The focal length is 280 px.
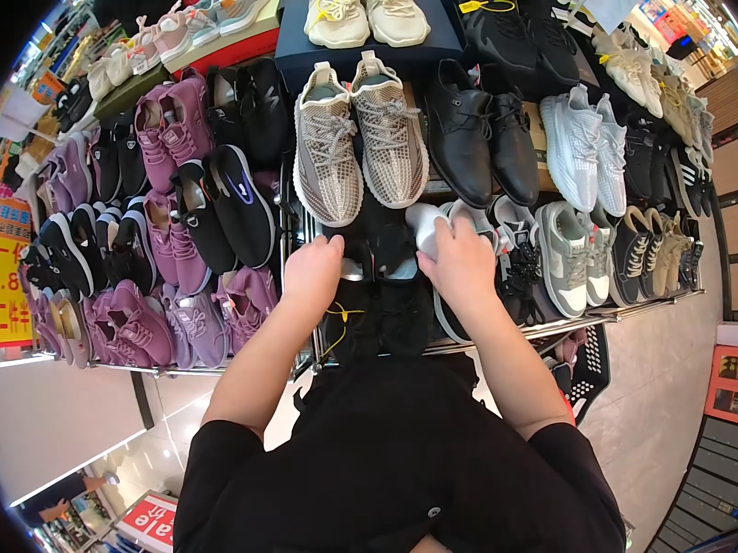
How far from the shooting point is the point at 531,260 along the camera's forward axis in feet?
1.428

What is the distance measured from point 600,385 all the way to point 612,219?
0.801 m

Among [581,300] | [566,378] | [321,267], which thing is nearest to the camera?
[321,267]

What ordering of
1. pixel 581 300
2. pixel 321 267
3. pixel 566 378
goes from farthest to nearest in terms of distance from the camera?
pixel 566 378 > pixel 581 300 > pixel 321 267

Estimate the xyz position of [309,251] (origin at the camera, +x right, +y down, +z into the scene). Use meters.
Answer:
(-0.083, -0.035, 0.392)

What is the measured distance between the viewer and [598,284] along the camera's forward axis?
0.498 meters

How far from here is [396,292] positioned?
47.0cm

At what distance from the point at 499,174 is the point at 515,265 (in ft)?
0.548

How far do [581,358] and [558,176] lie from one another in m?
1.003

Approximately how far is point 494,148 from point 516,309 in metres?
0.304

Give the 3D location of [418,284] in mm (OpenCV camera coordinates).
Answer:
(86, 14, 488)

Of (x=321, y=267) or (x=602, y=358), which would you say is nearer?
(x=321, y=267)

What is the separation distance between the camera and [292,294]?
1.217 feet

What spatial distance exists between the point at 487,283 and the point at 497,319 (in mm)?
51

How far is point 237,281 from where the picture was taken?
512 millimetres

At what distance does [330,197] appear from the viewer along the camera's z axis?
40.9 cm

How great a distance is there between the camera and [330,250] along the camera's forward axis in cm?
39.5

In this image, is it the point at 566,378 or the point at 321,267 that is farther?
the point at 566,378

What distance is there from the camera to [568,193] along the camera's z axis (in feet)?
1.397

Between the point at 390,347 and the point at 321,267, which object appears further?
the point at 390,347

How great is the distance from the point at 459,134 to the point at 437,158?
0.057 metres

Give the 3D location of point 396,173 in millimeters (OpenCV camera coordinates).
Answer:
(40, -155, 408)

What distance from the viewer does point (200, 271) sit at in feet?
1.775
